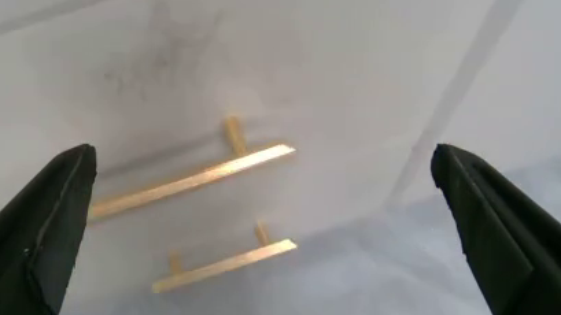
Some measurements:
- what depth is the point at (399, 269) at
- 66.8 cm.
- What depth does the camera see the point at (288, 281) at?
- 66.5 cm.
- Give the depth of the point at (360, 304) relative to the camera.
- 65.1 cm.
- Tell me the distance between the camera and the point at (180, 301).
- 65.0 cm.
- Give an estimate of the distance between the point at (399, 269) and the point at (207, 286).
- 28.2 cm.
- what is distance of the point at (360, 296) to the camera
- 65.5 cm.
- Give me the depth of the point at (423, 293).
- 65.3 cm.
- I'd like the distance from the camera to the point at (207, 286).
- 65.8 cm.
